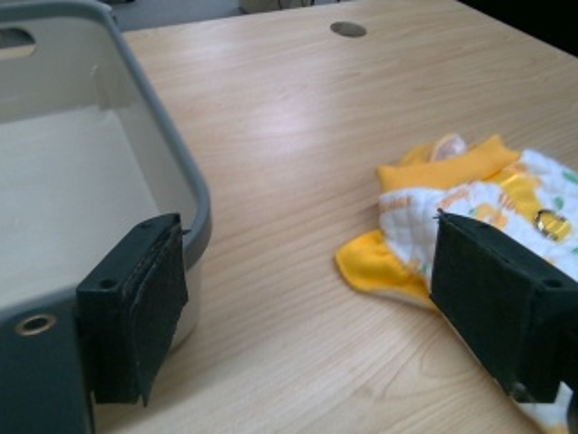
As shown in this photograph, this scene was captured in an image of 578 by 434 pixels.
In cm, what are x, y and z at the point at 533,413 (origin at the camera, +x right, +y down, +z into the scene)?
(12.3, 9.9, 20.2)

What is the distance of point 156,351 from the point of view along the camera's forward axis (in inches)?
3.00

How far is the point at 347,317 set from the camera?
0.24 m

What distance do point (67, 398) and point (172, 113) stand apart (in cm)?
33.8

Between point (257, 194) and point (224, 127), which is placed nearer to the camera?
point (257, 194)

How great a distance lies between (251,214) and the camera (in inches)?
11.13

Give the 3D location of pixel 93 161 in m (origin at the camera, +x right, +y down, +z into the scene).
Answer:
(-0.154, -0.043, 0.300)

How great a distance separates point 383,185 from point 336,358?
0.382 ft

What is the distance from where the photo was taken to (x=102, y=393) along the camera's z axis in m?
0.07

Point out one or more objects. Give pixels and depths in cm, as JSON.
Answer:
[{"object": "garment", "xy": [519, 208], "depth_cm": 24.9}]

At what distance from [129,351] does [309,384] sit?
0.523 feet

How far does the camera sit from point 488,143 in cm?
27.6

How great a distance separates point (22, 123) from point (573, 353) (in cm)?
38.8

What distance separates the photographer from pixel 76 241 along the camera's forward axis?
250 mm

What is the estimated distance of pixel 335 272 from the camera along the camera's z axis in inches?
10.12

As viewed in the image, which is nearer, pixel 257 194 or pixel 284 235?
pixel 284 235

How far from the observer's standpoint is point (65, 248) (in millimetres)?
245

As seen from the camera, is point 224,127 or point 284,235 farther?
point 224,127
